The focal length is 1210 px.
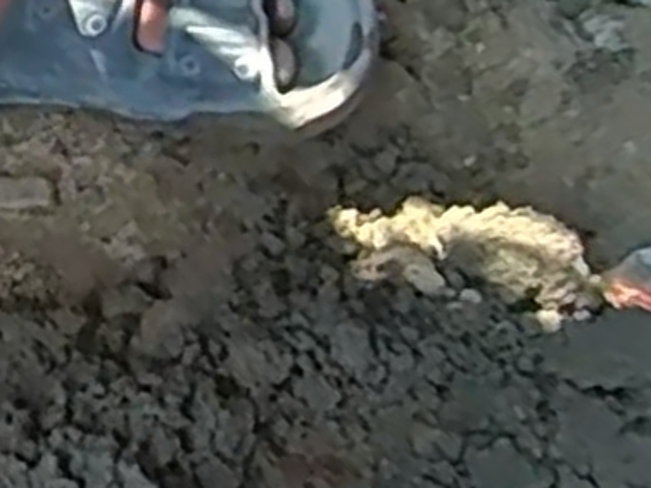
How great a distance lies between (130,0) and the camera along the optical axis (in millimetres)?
547

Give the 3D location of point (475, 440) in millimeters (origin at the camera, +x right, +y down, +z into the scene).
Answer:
(63, 84, 535)

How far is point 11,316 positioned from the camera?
1.714 feet

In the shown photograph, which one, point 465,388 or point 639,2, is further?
point 639,2

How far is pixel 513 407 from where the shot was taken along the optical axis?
54.9 centimetres

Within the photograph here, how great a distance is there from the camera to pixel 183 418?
19.58 inches

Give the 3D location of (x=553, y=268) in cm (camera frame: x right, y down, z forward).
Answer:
(10.1, 1.0, 56.3)

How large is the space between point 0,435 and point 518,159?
0.971 feet

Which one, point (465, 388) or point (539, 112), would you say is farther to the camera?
point (539, 112)

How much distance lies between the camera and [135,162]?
587 millimetres

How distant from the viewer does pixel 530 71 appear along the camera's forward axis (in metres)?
0.629

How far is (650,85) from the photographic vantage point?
632mm

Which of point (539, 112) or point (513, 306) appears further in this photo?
point (539, 112)

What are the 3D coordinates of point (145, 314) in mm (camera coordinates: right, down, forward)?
(-81, 32, 543)

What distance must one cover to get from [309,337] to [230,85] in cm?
12.2

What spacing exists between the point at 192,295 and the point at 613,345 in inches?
7.28

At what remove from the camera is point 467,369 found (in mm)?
564

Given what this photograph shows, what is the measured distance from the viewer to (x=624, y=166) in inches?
24.49

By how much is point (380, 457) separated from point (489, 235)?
0.373 feet

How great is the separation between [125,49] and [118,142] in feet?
0.187

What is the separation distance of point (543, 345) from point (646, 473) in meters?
0.068
